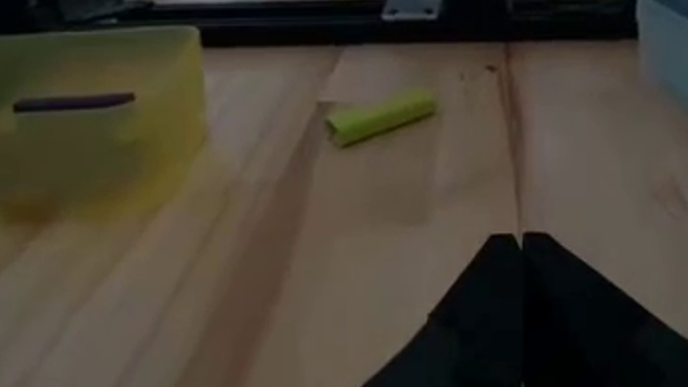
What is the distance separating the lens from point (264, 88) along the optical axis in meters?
0.51

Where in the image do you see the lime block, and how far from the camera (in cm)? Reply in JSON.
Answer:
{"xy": [379, 114], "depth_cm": 42.2}

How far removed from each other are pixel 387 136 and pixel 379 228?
0.10 m

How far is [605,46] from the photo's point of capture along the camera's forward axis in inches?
20.10

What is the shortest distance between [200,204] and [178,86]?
6.9cm

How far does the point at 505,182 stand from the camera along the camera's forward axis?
1.182 ft

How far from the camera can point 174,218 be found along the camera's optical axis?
0.38 metres

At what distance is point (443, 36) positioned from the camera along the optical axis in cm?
55.2

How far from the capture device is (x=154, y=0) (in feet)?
2.31

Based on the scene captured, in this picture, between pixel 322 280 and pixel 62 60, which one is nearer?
pixel 322 280

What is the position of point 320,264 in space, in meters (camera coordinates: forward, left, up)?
(0.324, 0.010, -0.034)

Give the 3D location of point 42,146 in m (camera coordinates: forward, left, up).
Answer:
(0.358, 0.150, 0.025)

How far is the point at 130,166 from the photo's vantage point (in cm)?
36.6

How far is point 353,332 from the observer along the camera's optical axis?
0.28m

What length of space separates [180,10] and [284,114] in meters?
0.24

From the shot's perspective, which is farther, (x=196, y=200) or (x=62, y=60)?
(x=62, y=60)

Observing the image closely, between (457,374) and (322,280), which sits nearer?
(457,374)

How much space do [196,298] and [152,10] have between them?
0.42 m

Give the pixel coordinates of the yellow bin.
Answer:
(20, 114)
